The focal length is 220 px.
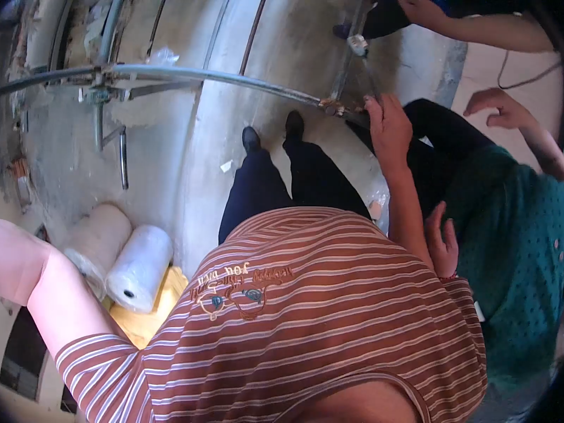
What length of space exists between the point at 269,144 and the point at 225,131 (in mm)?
339

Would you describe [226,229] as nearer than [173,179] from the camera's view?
Yes

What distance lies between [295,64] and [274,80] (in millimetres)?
152

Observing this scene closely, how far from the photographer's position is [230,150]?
4.429 feet

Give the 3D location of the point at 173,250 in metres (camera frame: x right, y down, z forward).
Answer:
(-1.036, 0.382, 1.868)

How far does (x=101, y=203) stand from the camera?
152.6 cm

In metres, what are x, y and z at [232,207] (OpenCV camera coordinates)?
(-0.133, -0.011, 0.574)

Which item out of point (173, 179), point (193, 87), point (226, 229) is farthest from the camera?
point (173, 179)

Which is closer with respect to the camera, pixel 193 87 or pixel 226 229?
pixel 226 229

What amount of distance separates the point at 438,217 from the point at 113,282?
192.7 centimetres

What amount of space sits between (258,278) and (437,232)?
0.314 m

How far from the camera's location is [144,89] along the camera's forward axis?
106.6 centimetres

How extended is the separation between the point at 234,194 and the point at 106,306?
1718mm

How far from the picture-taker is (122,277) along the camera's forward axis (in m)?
1.241

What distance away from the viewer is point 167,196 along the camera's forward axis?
1.626m

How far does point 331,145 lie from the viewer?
1.138 meters

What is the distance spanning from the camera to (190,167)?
56.35 inches

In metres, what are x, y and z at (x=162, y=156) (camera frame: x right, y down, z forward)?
(-0.904, -0.417, 1.425)

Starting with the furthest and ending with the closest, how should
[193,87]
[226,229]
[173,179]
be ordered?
1. [173,179]
2. [193,87]
3. [226,229]

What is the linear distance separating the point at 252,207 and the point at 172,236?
5.171 feet

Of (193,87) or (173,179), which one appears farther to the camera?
(173,179)

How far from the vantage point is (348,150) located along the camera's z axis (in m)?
1.161

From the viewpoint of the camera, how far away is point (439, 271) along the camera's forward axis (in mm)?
318
